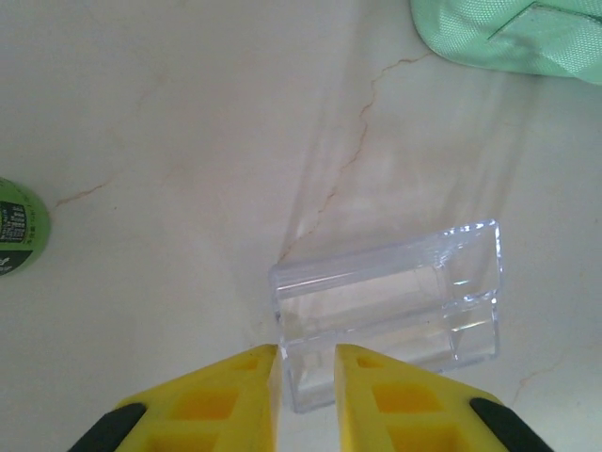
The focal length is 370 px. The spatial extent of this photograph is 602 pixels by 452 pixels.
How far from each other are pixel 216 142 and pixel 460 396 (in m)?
0.18

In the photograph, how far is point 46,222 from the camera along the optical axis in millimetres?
186

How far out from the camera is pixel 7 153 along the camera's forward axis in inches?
7.37

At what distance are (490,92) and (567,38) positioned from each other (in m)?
0.05

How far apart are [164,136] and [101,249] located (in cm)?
6.8

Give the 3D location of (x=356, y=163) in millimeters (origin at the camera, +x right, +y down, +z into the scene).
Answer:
(32, -36, 217)

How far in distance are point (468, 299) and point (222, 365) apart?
187 millimetres

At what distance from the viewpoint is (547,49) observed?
200mm

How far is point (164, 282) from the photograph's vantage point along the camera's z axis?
0.642 feet

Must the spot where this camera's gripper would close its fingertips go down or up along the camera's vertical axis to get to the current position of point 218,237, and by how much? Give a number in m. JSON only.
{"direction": "up", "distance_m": 0.028}

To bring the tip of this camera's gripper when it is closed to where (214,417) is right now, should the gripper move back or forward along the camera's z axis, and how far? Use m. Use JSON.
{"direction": "back", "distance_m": 0.024}

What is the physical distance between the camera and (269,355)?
0.273ft

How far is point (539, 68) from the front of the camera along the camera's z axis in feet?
0.72

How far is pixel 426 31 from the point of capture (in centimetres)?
21.9

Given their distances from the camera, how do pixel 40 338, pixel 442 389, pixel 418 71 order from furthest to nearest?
pixel 418 71
pixel 40 338
pixel 442 389

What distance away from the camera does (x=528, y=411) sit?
0.23 m

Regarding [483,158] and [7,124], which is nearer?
[7,124]

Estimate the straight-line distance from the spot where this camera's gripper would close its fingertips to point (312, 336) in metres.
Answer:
0.12

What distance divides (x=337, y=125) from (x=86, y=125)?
0.14 m

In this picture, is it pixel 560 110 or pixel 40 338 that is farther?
pixel 560 110

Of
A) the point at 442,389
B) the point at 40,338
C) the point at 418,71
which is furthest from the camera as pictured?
the point at 418,71

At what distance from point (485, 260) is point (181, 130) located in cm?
19.6

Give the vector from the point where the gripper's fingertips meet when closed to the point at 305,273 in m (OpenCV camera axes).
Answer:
(0.001, -0.008, 0.115)

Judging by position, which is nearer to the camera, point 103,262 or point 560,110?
point 103,262

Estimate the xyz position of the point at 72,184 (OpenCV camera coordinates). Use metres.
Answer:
(-0.119, -0.022, 0.191)

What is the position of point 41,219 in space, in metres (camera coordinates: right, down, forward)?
(-0.129, -0.003, 0.181)

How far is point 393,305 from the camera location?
0.706 feet
